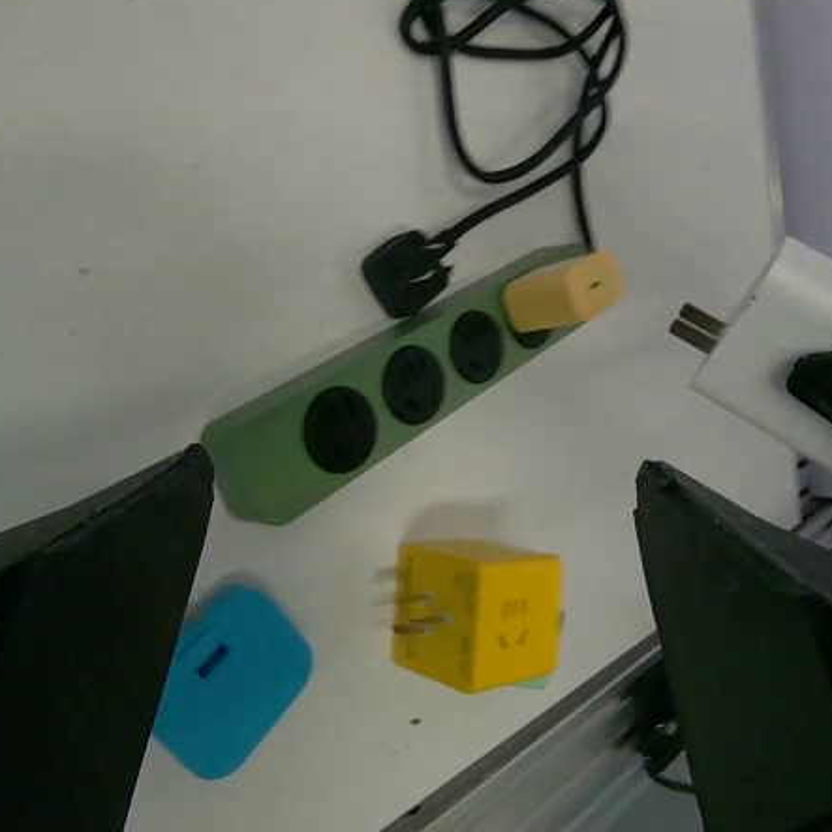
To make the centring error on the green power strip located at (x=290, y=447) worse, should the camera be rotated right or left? Right.
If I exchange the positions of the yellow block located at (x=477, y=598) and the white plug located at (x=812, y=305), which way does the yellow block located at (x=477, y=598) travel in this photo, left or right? Right.
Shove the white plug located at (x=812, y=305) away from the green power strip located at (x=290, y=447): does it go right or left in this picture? Right.
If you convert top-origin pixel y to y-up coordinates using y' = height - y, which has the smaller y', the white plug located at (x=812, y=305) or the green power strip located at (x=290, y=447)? The green power strip.
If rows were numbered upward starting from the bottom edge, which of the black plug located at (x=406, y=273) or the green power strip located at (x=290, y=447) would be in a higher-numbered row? The black plug.
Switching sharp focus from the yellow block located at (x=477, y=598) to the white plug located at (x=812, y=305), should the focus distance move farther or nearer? Nearer.
